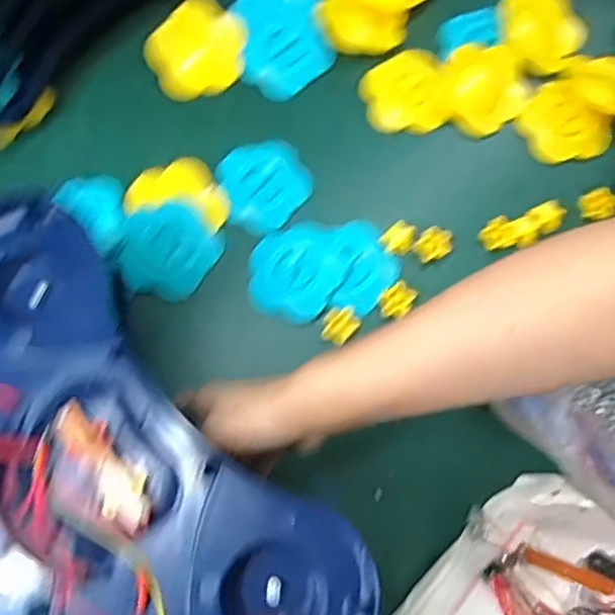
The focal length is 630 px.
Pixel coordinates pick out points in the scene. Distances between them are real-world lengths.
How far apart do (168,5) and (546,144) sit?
37.3cm

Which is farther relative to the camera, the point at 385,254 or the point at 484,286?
the point at 385,254

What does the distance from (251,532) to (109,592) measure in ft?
0.269

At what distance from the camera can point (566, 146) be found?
0.575 meters

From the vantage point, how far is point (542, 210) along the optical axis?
0.557m

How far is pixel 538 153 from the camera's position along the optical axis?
0.580 metres

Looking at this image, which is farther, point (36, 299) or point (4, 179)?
point (4, 179)

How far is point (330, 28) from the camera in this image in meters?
0.580

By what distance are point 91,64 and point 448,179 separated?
36.1cm

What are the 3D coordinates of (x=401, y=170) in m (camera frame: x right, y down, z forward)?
(0.095, -0.139, 0.641)

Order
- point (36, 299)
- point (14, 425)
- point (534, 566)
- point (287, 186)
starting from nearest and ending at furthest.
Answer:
point (14, 425) < point (36, 299) < point (534, 566) < point (287, 186)

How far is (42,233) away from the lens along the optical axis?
41.5cm

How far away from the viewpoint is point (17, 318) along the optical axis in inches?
15.62

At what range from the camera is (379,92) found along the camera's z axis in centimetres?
58.2

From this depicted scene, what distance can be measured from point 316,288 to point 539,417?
0.203 meters

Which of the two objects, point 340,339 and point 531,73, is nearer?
point 340,339

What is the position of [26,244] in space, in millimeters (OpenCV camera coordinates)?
(-182, -41, 411)

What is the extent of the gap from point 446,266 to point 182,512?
0.307 metres

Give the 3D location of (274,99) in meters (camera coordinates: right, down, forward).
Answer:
(-0.031, -0.194, 0.593)

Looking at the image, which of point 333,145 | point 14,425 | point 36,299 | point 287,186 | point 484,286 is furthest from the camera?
point 333,145

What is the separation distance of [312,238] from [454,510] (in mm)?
250

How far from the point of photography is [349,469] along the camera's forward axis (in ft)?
1.651

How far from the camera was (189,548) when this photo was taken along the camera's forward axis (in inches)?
13.85
